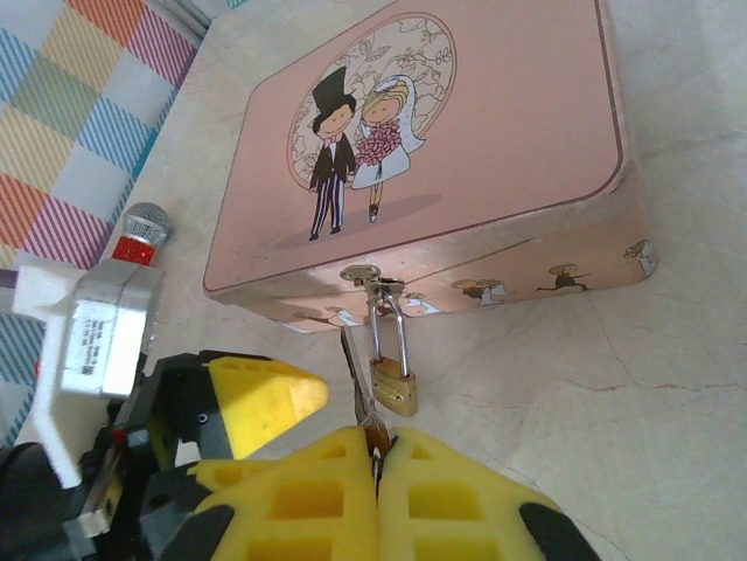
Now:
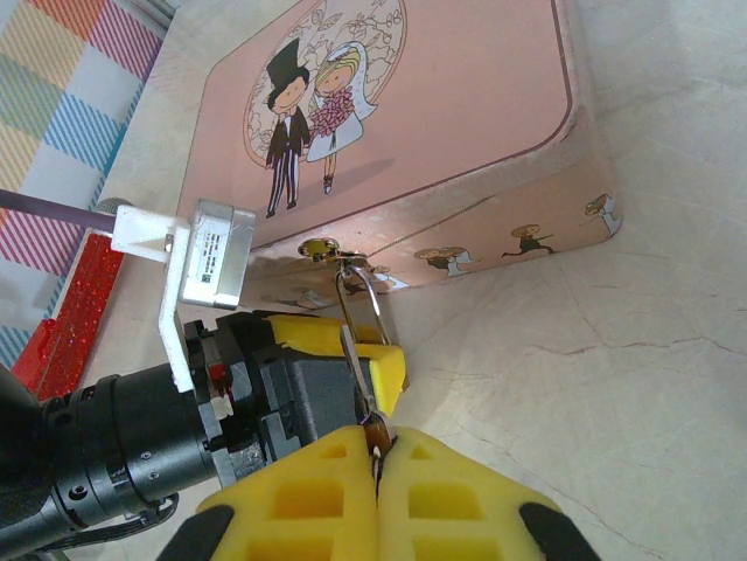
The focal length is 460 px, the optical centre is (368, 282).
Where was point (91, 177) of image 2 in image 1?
[120, 178]
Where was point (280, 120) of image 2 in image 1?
[325, 146]
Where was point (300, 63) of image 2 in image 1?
[347, 91]
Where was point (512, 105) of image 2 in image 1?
[562, 154]
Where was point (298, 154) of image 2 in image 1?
[343, 181]
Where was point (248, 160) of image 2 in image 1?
[291, 182]
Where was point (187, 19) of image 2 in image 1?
[223, 30]
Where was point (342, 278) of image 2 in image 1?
[376, 302]
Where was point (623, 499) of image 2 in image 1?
[651, 538]
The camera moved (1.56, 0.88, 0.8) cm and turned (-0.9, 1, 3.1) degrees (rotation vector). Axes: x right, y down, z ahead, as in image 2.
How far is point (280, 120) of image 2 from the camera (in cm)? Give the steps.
Match in image 1: (325, 146)
Lens distortion: small
Without the rotation = (325, 146) rotated by (0.9, -1, -3.1) degrees = (309, 141)
Parallax in x = 309 - 280 = 29 px
Pixels from centre = 309 - 368 = -59 px
Depth = (focal length × move right - pixels from centre × move ahead) / parallax = (460 × 1.56 - (-59) × 0.8) / 29 = (717.6 - (-47.2)) / 29 = 764.8 / 29 = 26.4 cm
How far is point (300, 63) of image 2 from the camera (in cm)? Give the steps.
Match in image 1: (347, 91)
Lens distortion: small
Without the rotation = (347, 91) rotated by (0.9, -1, -3.1) degrees = (328, 84)
Parallax in x = 328 - 300 = 28 px
Pixels from centre = 328 - 368 = -40 px
Depth = (focal length × move right - pixels from centre × move ahead) / parallax = (460 × 1.56 - (-40) × 0.8) / 28 = (717.6 - (-32)) / 28 = 749.6 / 28 = 26.8 cm
